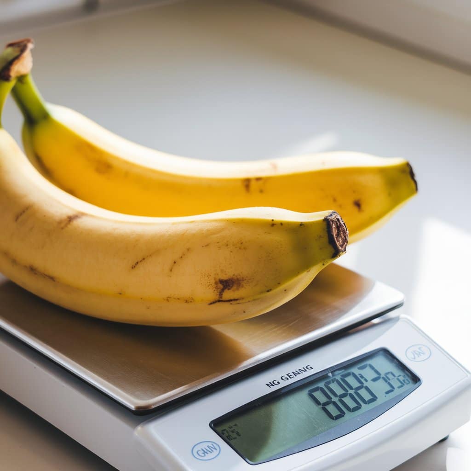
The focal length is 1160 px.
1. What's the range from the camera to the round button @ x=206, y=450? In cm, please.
about 38.6 cm
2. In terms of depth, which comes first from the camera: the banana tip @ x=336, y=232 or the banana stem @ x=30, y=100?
the banana tip
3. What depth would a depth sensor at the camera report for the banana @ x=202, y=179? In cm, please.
about 47.7 cm
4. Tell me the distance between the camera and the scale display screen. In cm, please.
about 41.6 cm
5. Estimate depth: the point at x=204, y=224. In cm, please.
about 40.1 cm
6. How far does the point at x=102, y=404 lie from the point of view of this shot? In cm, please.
about 40.0 cm
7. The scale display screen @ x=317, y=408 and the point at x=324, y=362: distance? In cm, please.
about 2.3 cm
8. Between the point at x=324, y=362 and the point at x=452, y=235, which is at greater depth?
the point at x=452, y=235
